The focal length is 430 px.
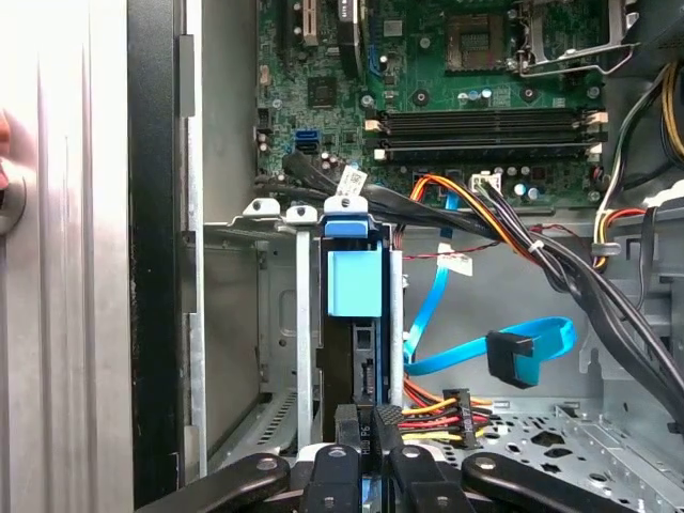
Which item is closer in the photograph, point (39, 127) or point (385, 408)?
point (385, 408)

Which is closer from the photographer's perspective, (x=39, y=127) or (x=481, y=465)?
(x=481, y=465)

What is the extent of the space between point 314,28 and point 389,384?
0.809 ft

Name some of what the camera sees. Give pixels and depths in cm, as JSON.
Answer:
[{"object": "disk", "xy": [363, 352], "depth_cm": 17.3}]

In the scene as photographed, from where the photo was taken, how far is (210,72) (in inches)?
9.20

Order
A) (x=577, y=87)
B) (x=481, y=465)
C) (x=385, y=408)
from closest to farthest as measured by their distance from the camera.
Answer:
(x=481, y=465) → (x=385, y=408) → (x=577, y=87)

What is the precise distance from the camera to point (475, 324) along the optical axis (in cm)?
31.9

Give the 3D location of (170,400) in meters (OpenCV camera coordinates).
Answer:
(-0.064, 0.052, 0.159)

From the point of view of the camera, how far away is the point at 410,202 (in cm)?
23.7

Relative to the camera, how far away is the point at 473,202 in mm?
252

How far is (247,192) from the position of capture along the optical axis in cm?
28.9

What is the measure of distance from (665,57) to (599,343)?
189mm

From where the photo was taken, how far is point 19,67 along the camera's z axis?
1.169ft

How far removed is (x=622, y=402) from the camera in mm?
277

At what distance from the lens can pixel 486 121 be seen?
0.958 feet

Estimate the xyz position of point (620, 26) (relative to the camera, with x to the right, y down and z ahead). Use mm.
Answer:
(178, -149, 266)

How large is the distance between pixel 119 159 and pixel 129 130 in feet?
0.715

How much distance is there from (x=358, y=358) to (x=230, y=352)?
0.117 metres
